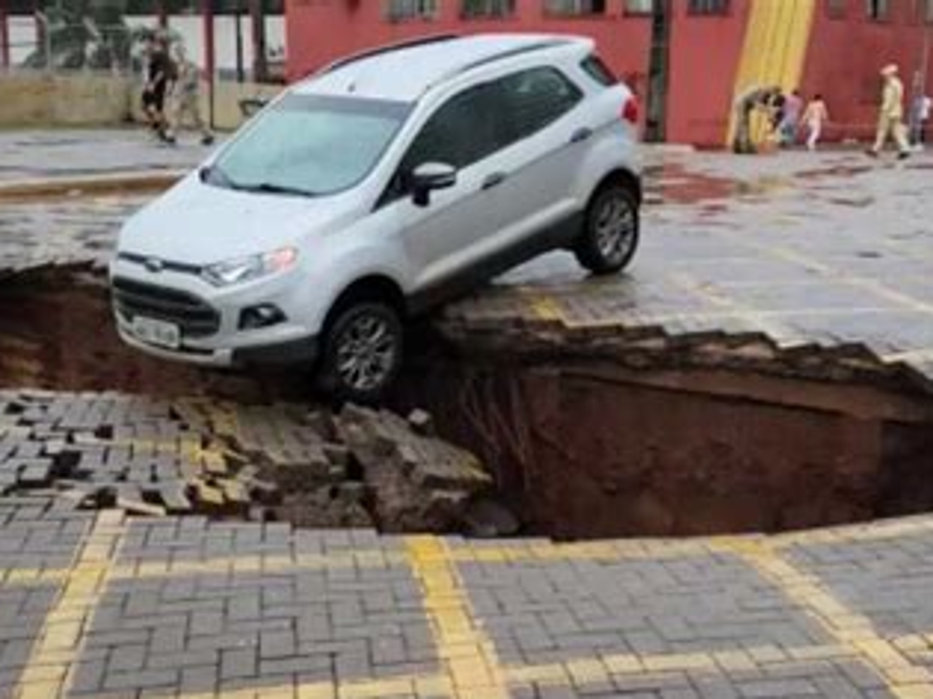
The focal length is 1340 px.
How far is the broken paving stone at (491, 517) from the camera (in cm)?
864.1
